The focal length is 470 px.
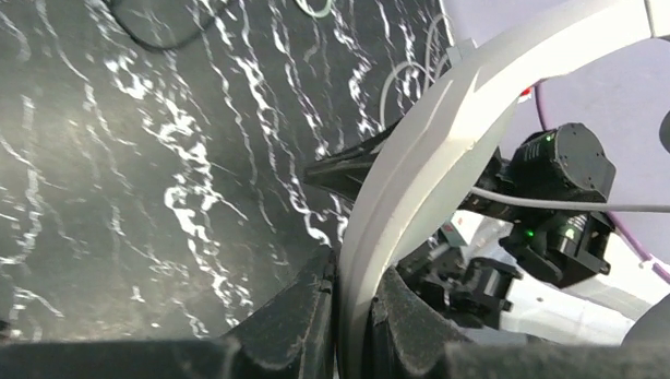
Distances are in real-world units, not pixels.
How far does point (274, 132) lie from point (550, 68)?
482 mm

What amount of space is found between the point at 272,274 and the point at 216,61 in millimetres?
245

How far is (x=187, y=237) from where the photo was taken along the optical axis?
487 mm

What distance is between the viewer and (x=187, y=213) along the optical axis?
48.8cm

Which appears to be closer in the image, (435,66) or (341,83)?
(341,83)

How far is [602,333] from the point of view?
0.522m

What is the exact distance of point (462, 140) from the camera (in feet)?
0.314

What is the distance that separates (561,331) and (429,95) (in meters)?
0.540

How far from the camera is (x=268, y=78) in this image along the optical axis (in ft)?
1.840

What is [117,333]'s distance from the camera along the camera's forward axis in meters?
0.439

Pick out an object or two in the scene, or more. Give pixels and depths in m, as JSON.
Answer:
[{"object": "headband", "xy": [473, 90], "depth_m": 0.096}]

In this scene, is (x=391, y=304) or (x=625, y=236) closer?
(x=391, y=304)

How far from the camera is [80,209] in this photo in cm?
42.8

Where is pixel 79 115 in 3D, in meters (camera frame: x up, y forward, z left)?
(0.067, 0.432, 0.229)

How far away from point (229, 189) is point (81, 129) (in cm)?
15.3

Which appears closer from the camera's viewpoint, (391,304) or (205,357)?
(205,357)

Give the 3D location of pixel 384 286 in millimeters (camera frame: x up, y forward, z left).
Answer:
(-21, 100, -11)

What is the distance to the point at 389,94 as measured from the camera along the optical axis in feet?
2.261
